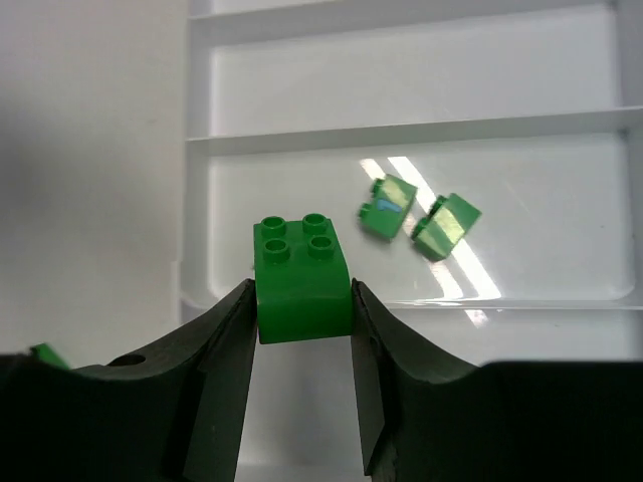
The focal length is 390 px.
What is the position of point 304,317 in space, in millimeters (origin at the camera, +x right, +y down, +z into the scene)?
(-5, 23, 127)

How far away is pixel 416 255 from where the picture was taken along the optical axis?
244mm

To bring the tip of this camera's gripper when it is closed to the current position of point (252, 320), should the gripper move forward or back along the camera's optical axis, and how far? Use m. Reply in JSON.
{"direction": "back", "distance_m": 0.024}

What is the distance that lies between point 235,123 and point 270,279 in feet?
0.571

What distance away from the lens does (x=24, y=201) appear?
11.79 inches

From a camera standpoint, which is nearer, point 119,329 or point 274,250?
point 274,250

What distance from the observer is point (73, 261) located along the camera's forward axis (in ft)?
0.946

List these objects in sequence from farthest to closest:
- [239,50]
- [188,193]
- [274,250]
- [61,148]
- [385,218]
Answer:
[61,148] > [239,50] > [188,193] > [385,218] > [274,250]

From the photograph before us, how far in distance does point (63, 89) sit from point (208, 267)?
18.6cm

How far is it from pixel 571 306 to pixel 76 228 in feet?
1.099

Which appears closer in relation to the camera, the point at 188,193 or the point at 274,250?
the point at 274,250

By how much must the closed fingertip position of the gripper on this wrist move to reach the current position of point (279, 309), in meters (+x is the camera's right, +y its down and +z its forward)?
(-0.007, 0.003, -0.024)

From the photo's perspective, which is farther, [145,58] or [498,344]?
[145,58]

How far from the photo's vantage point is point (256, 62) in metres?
0.271

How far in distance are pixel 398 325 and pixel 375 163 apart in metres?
0.170

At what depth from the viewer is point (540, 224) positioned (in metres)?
0.233

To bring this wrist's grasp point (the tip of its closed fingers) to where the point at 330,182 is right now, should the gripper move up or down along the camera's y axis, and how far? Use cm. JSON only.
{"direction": "up", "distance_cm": 5.8}

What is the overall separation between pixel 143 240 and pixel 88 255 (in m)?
0.045

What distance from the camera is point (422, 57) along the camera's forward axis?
0.826 feet

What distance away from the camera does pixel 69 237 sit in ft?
0.953

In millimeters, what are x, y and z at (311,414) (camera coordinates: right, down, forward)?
(-6, 106, 249)

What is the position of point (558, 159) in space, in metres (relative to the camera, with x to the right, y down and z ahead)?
(0.142, -0.053, 0.234)

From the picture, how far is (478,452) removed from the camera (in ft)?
0.120

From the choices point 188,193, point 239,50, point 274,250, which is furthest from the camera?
point 239,50

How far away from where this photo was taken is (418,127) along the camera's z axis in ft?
0.754

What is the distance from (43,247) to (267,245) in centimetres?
24.2

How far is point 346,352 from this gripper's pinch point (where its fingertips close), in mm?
113
